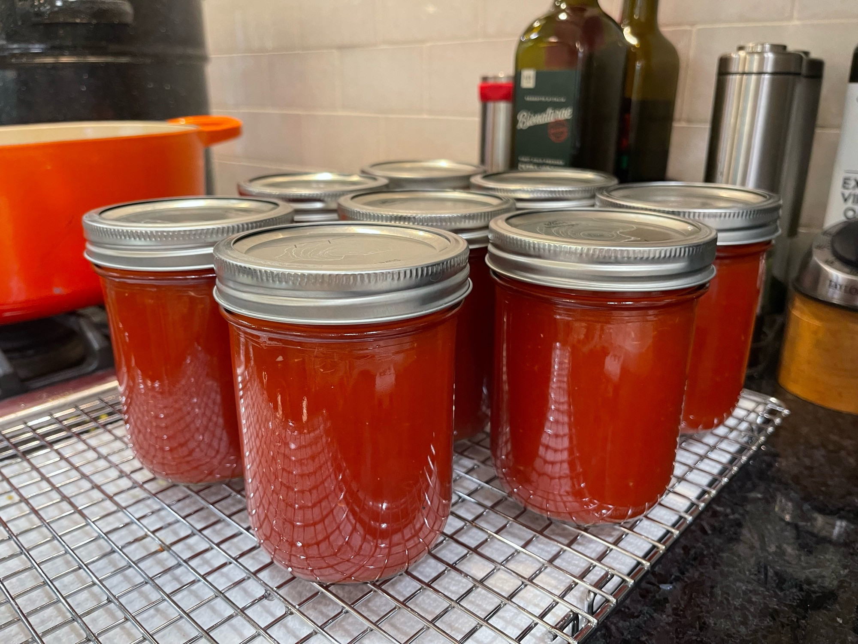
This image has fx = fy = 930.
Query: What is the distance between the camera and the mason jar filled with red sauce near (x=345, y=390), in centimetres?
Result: 35.0 cm.
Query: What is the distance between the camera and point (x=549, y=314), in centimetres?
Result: 38.2 cm.
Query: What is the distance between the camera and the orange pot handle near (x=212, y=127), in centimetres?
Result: 52.8 cm.
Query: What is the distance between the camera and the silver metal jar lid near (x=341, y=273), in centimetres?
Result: 33.7 cm.
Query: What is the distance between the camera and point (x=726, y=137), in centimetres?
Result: 52.8 cm.
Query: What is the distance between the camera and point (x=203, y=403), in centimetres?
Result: 41.5 cm.
